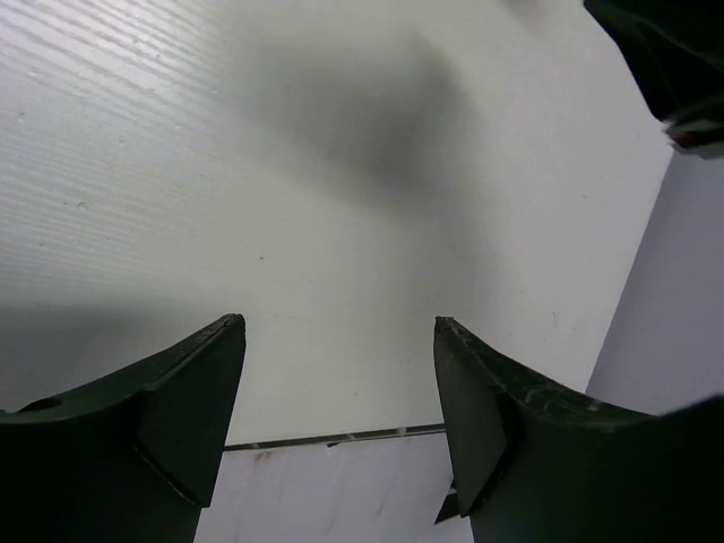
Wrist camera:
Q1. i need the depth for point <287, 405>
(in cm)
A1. It's about 31.9 centimetres away.

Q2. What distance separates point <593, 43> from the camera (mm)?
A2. Looks like 452 millimetres.

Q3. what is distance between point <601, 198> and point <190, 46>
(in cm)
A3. That's roughly 53.0 centimetres.

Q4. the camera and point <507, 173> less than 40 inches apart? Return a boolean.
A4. True

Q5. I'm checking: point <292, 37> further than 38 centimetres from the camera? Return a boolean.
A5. False

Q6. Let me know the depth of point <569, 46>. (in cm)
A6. I'd say 42.5 centimetres.

